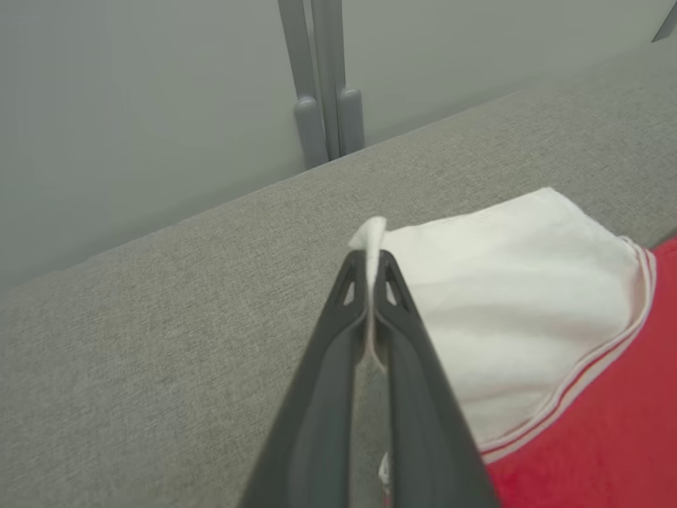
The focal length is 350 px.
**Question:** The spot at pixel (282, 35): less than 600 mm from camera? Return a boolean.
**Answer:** true

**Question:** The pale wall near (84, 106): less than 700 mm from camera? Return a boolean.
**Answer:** true

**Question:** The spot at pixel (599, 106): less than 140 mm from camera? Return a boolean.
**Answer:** false

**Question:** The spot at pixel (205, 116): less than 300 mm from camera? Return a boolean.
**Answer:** false

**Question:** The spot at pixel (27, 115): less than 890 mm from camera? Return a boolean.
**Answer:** true

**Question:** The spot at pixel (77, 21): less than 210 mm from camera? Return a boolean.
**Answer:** false

